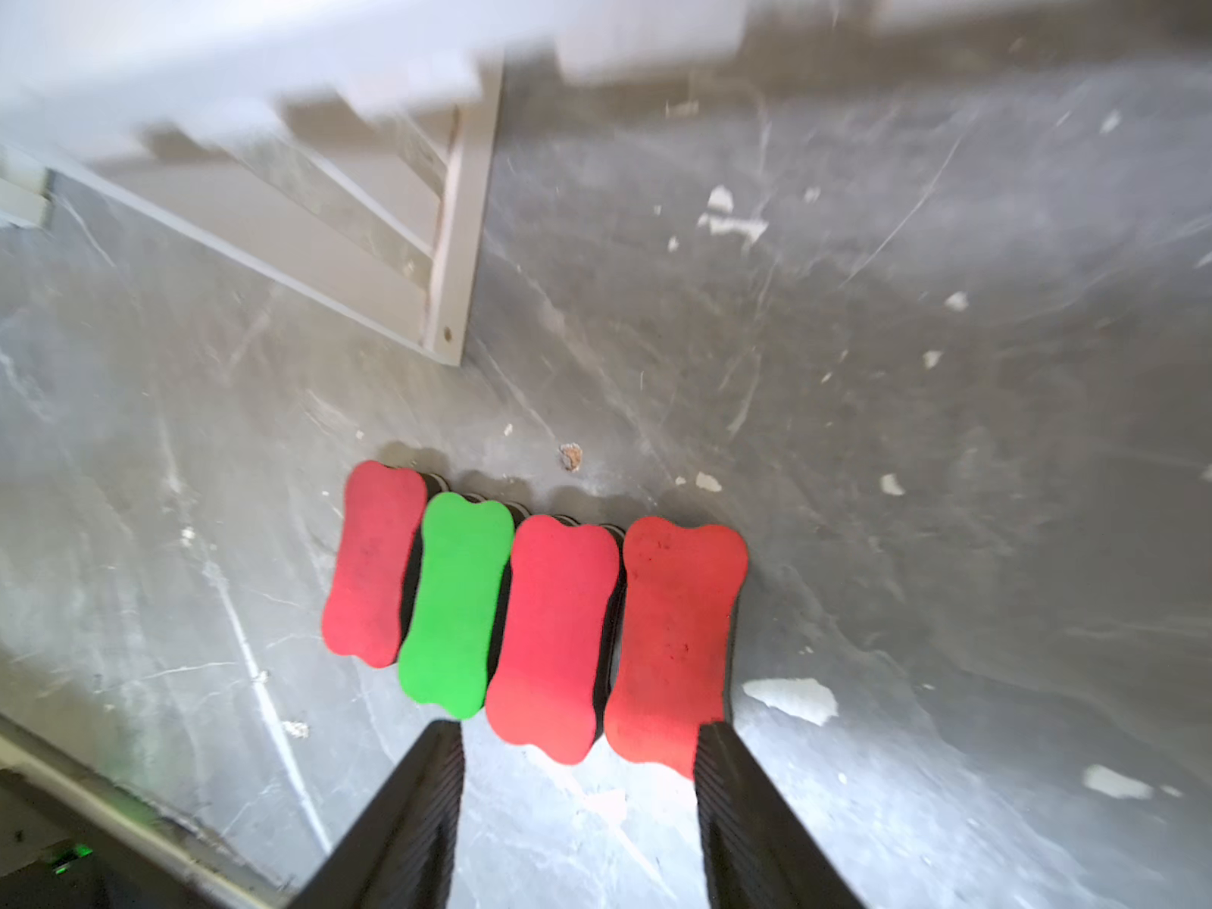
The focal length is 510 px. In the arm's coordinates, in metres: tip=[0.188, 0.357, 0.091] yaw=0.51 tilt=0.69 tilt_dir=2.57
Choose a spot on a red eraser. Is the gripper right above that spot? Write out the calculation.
Red eraser: pixel (682, 566)
Spot straight below the gripper: (644, 669)
Gap right in the picture ≈ 0.011 m
Gap up in the picture ≈ 0.028 m
Picture right, in the arm's axes = (cos(yaw), sin(yaw)) = (cos(0.51), sin(0.51)) = (0.873, 0.488)
Picture up, in the arm's axes = (-sin(yaw), cos(yaw)) = (-0.488, 0.873)
Move = gap right × picture right + gap up × picture up = 0.011 × (0.873, 0.488) + 0.028 × (-0.488, 0.873) = (-0.004, 0.030) m
Target = tip + move = (0.188, 0.357) + (-0.004, 0.030) = (0.184, 0.387) m
Distance to move = √((-0.004)² + 0.030²) = 0.030 m
Lined up (within 0.02 m)? 0.030 ≥ 0.02, so no
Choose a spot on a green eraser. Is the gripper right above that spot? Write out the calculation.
Green eraser: pixel (465, 528)
Spot straight below the gripper: (644, 669)
Gap right in the picture ≈ -0.063 m
Gap up in the picture ≈ 0.037 m
Picture right, in the arm's axes = (cos(yaw), sin(yaw)) = (cos(0.51), sin(0.51)) = (0.873, 0.488)
Picture up, in the arm's axes = (-sin(yaw), cos(yaw)) = (-0.488, 0.873)
Move = gap right × picture right + gap up × picture up = -0.063 × (0.873, 0.488) + 0.037 × (-0.488, 0.873) = (-0.073, 0.002) m
Target = tip + move = (0.188, 0.357) + (-0.073, 0.002) = (0.115, 0.359) m
Distance to move = √((-0.073)² + 0.002²) = 0.073 m
Lined up (within 0.02 m)? 0.073 ≥ 0.02, so no
